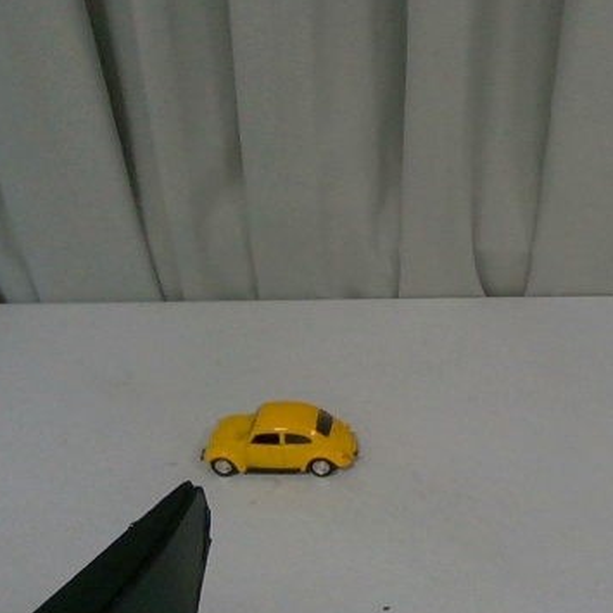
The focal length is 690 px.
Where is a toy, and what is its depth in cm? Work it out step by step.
Position in the image: (282, 444)
Endpoints: (209, 438), (356, 438)
Size in pixels = 356 - 209 = 147 px
Actual size ~ 10.0 cm
Depth = focal length * actual size / size in pixels = 690 * 10.0 / 147 = 46.9 cm
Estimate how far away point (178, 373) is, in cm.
60.2
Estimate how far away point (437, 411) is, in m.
0.551
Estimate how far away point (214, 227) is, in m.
0.612
